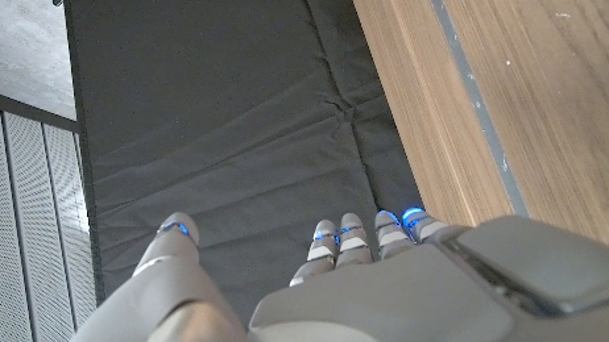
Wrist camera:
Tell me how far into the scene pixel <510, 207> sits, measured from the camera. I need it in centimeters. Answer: About 26.8 cm.
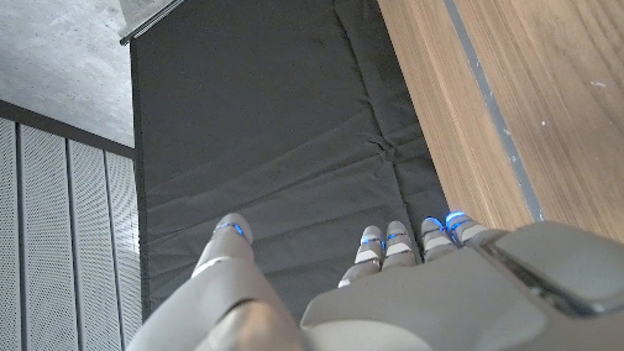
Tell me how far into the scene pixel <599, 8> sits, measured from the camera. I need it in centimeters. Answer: About 13.2 cm.
